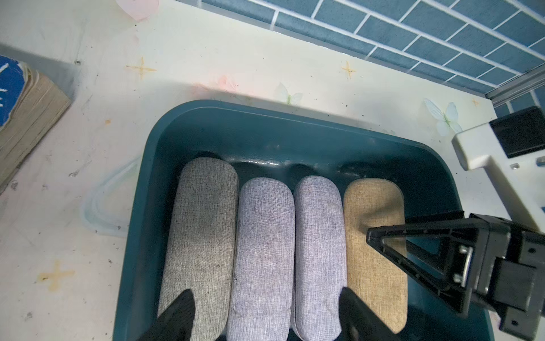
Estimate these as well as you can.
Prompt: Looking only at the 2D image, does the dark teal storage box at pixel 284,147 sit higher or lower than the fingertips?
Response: In the 2D image, the dark teal storage box at pixel 284,147 appears higher than the fingertips.

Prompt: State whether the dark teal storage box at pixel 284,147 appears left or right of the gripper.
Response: I'd say right.

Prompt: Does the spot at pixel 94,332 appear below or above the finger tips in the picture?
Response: In the picture, the spot at pixel 94,332 is below the finger tips.

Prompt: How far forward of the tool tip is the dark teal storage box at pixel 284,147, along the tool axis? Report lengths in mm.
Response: 158 mm or so.

